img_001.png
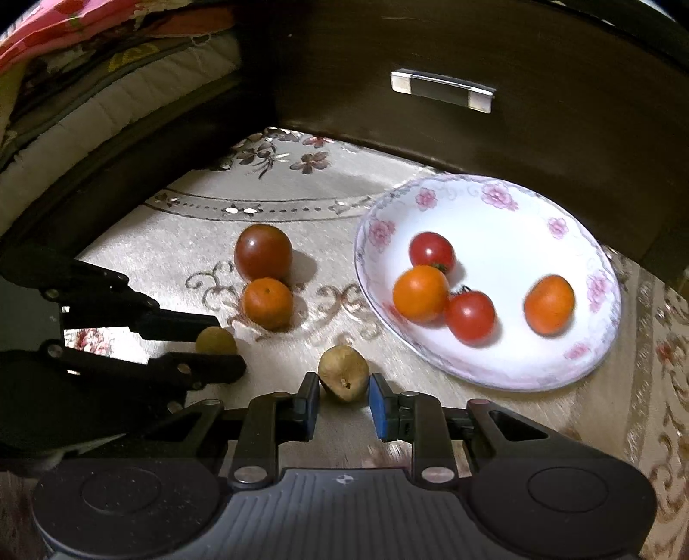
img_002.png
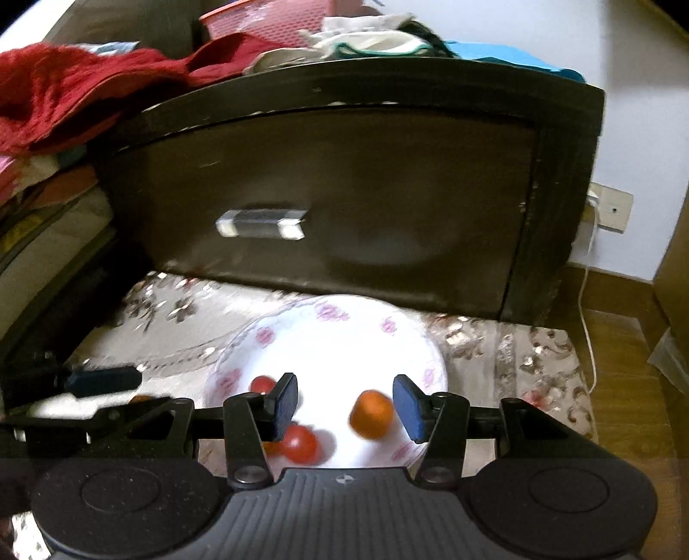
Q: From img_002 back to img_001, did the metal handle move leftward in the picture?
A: No
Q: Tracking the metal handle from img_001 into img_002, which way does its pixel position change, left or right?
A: Left
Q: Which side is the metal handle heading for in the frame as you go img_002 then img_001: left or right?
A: Right
